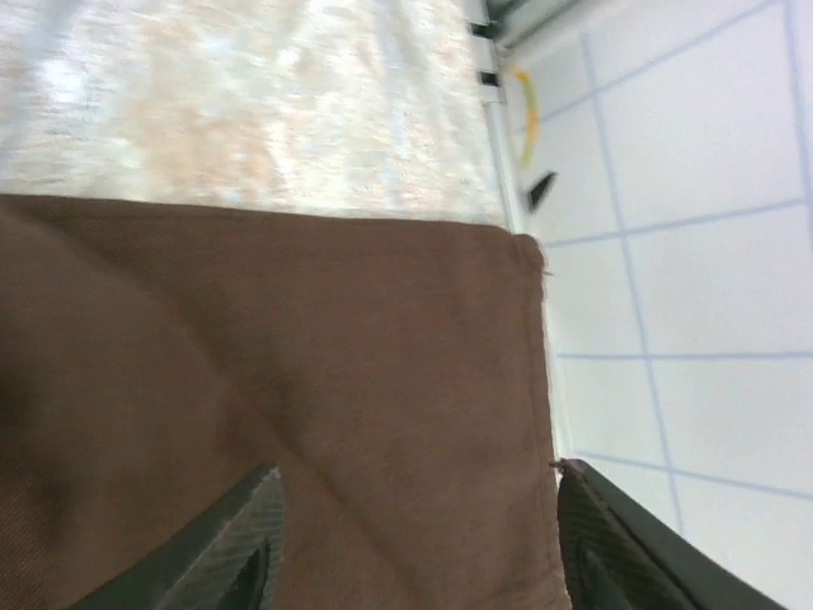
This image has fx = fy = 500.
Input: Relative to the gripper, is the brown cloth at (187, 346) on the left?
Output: Yes.
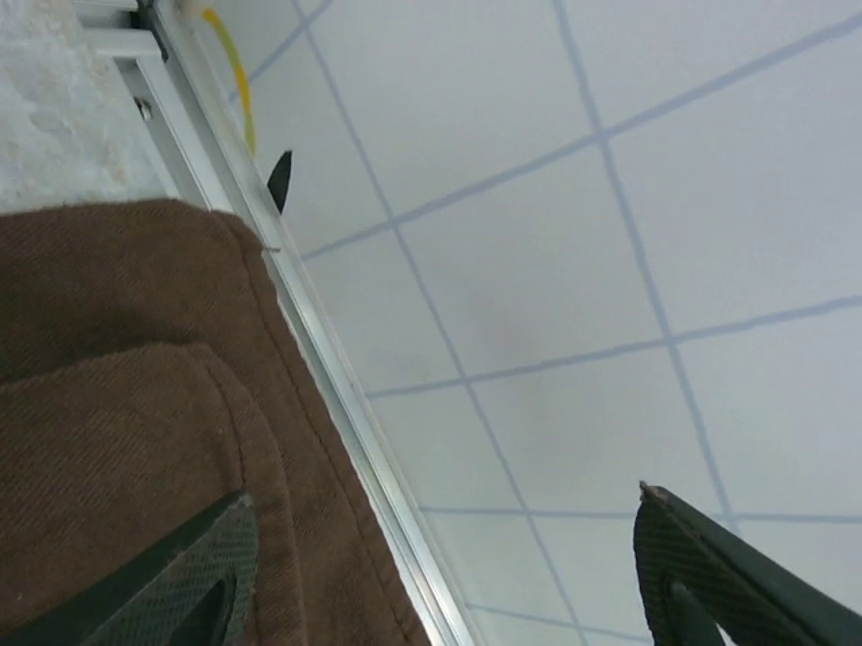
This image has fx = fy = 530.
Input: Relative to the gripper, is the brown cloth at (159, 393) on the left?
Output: Yes.
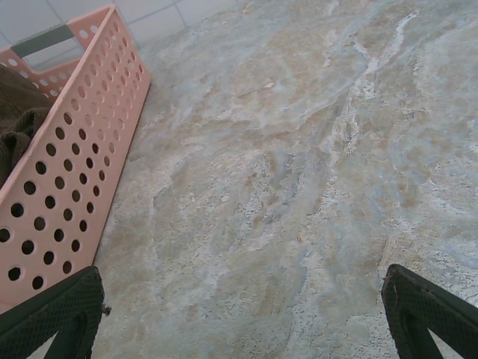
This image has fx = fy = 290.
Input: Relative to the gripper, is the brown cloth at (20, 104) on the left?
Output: Yes.
